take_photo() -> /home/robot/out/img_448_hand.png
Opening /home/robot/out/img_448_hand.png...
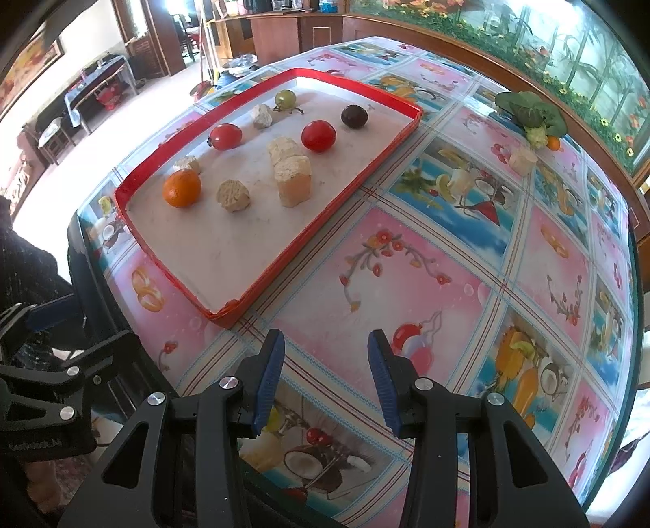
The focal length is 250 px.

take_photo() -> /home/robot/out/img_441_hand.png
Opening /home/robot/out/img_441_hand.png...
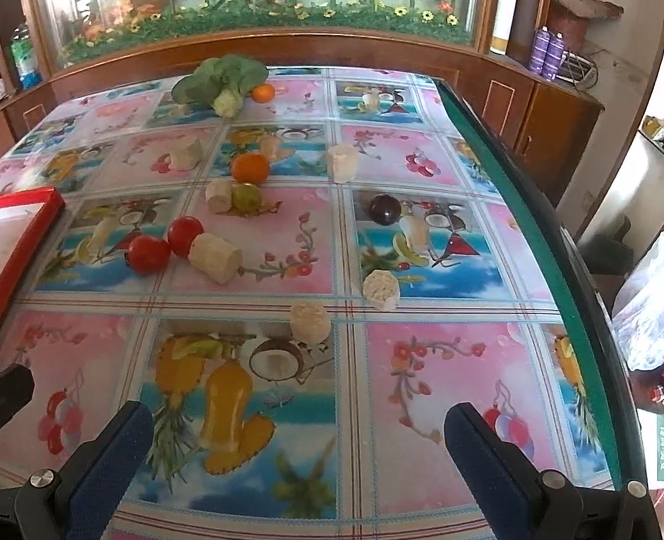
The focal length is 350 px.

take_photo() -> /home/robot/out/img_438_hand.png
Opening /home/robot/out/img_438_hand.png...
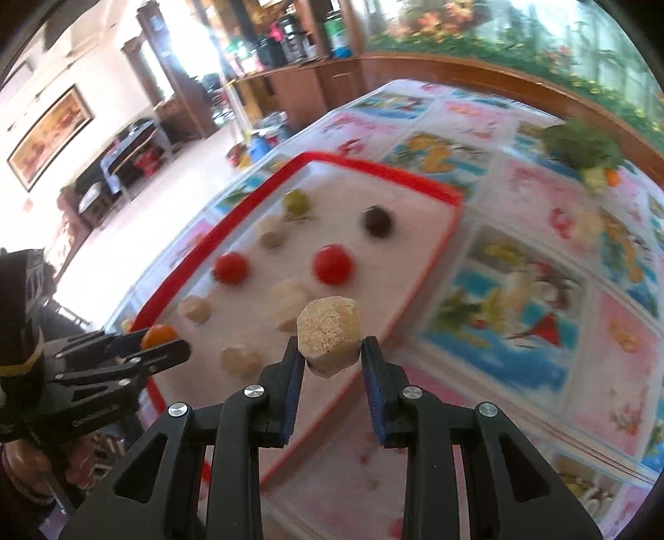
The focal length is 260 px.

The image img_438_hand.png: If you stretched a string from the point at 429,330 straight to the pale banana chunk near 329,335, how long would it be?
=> 9.4 centimeters
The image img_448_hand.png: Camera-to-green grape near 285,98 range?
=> 24.4 centimeters
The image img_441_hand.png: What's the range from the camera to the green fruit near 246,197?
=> 28.4 centimeters
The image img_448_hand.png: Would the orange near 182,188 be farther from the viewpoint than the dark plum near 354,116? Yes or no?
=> no
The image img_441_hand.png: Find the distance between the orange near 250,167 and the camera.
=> 30.5 centimeters
